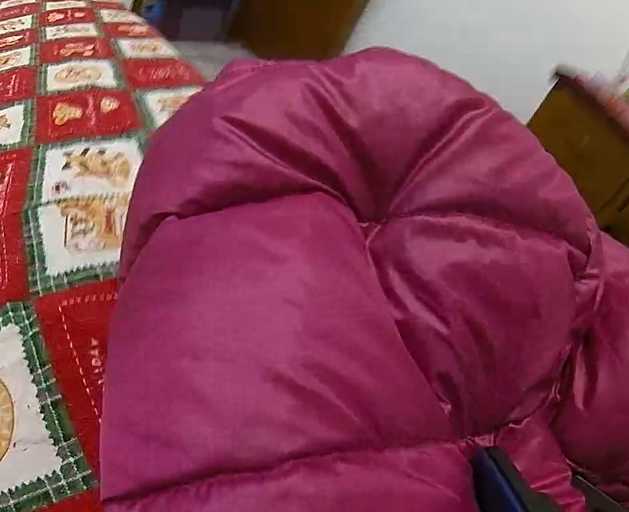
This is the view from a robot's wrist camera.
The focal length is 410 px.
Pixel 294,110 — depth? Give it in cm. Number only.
12.3
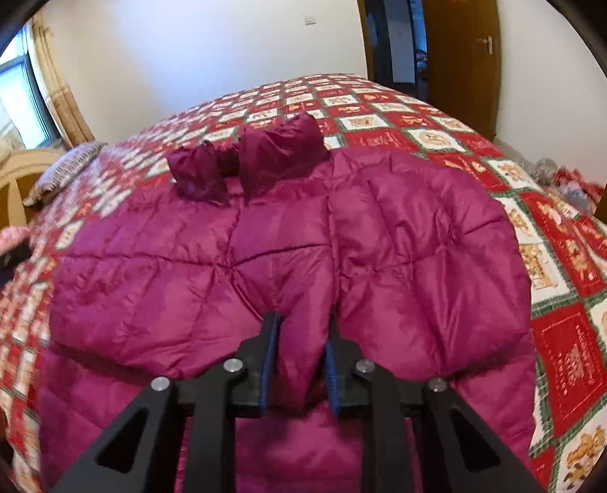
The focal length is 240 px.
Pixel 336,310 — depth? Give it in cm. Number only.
11.7
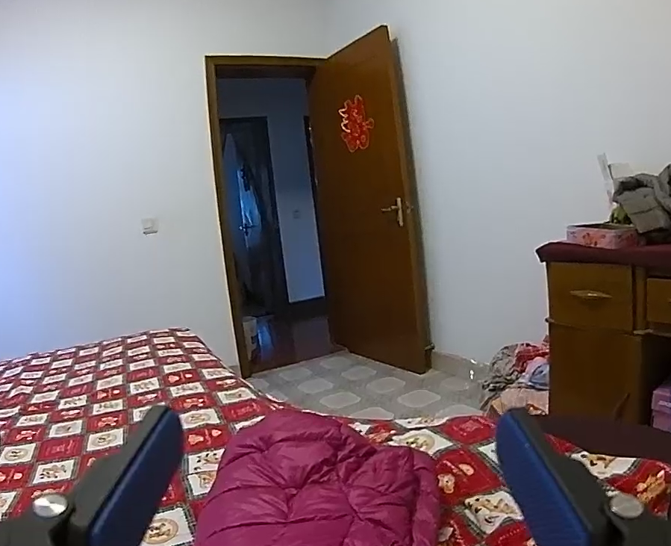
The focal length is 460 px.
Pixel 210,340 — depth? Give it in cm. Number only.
279.7
